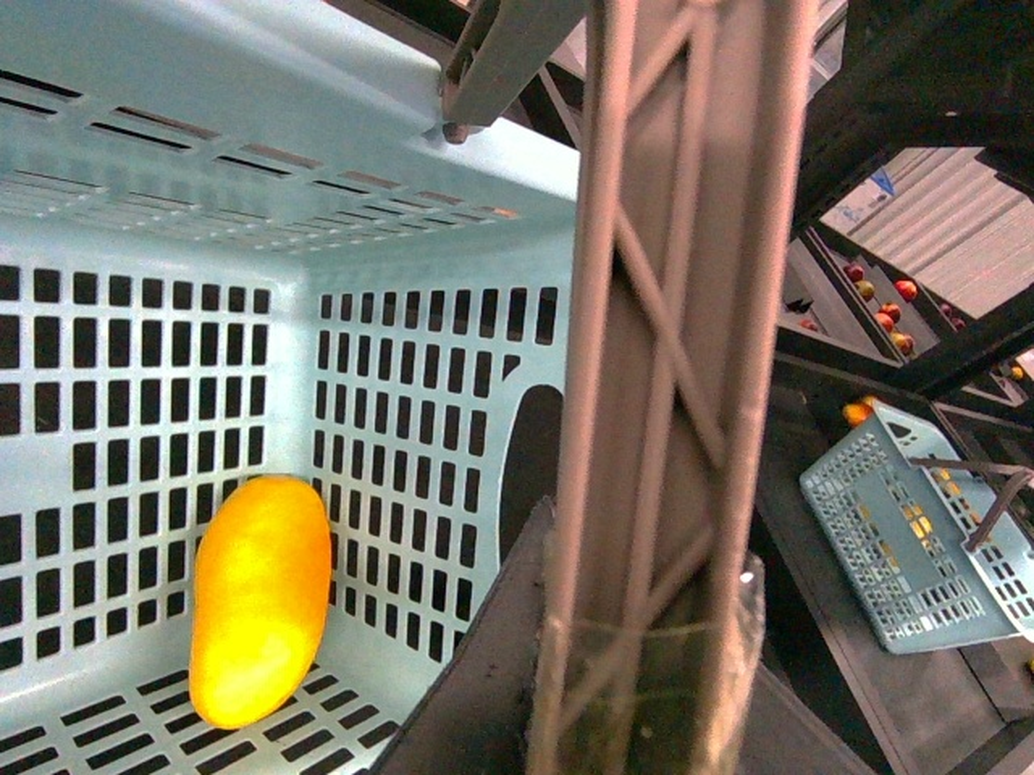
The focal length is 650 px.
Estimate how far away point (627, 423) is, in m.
0.064
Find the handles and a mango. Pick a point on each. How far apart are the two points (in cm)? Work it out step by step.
Handles: pixel (503, 62), depth: about 12.0 cm
Mango: pixel (260, 598), depth: about 29.0 cm
Difference across the image: about 19.1 cm
Depth difference = 29.0 - 12.0 = 17.0 cm
Distance = sqrt(difference across the image^2 + depth difference^2) = sqrt(19.1^2 + 17.0^2) = 25.6 cm
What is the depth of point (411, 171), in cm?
16.8
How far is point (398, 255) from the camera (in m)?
0.290
